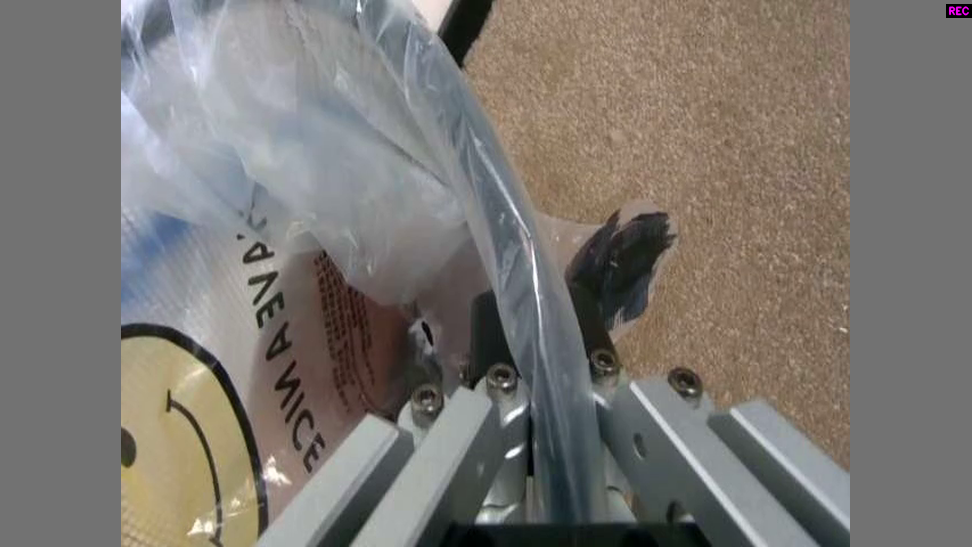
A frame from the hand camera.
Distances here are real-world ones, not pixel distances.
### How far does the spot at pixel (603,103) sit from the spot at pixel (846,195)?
roughly 7.5 inches

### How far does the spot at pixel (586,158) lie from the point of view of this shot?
roughly 14.4 inches

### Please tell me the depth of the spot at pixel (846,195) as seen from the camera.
roughly 10.0 inches

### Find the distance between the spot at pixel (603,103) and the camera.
roughly 14.1 inches

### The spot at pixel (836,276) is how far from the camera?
roughly 9.9 inches

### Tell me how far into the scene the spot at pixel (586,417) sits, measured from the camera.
roughly 3.6 inches

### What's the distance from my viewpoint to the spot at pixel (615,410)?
roughly 3.5 inches

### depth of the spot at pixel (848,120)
roughly 10.1 inches

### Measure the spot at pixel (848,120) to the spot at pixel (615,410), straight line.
roughly 11.8 inches

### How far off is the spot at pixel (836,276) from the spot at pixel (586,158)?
roughly 7.9 inches

